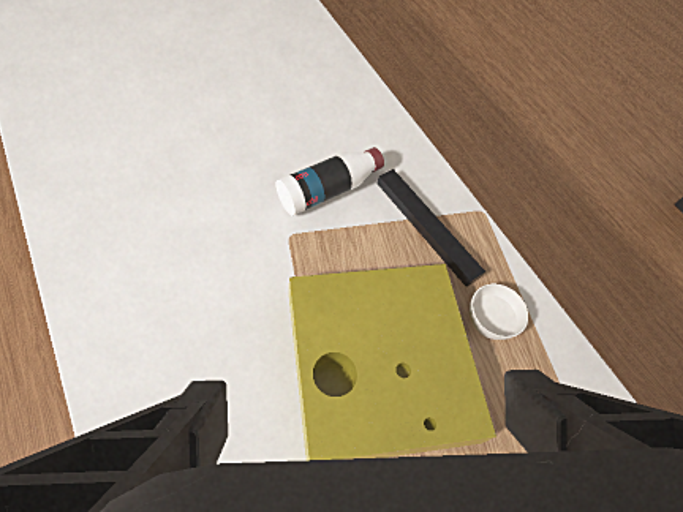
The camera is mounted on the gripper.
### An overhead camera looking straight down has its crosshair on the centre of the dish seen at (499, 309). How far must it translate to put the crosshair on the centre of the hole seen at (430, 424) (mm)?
158

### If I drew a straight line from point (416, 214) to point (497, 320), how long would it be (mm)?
156

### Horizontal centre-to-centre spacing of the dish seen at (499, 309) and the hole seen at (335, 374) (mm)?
203

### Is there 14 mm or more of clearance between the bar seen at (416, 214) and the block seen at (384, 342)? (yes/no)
Yes

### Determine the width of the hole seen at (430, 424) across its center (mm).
12

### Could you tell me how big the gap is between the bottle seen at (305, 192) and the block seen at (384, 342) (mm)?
93

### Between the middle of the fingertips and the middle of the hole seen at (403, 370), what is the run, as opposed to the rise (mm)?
143

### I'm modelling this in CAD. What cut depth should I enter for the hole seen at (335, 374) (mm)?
36

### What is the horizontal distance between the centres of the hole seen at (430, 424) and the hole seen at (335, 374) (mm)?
99

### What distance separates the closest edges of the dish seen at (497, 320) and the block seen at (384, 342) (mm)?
23

